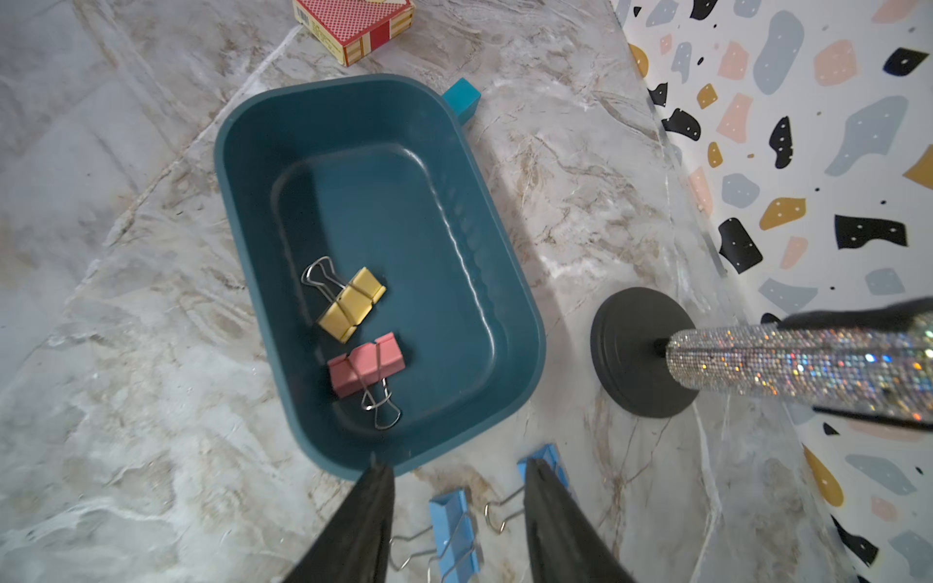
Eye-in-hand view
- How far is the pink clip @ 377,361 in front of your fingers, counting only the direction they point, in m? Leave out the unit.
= 0.128
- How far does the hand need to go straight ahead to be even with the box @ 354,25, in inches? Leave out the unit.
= 12.3
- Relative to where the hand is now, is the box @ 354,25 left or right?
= left
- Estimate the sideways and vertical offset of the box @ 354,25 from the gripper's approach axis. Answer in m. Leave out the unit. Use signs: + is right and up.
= -0.101, 0.157
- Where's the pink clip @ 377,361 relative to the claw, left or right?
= left
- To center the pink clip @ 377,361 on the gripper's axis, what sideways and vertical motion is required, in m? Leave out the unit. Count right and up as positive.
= -0.061, -0.062
